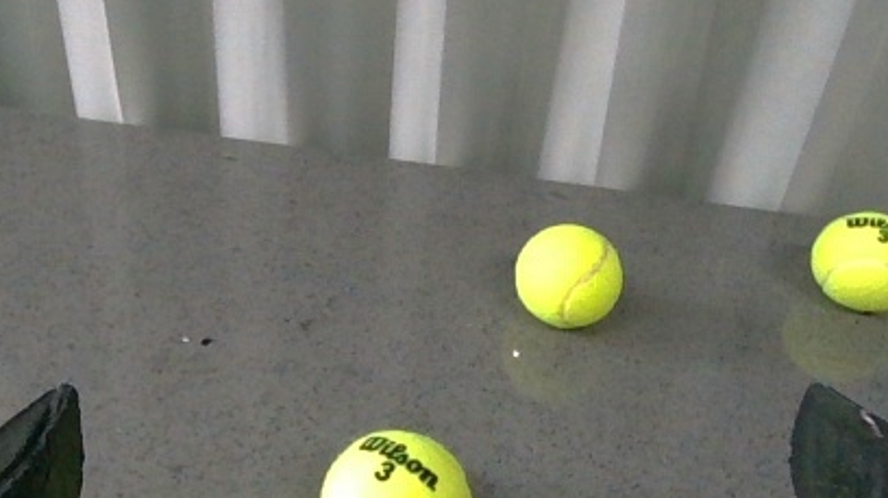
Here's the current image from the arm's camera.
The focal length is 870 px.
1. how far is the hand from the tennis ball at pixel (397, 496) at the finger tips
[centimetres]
27.2 centimeters.
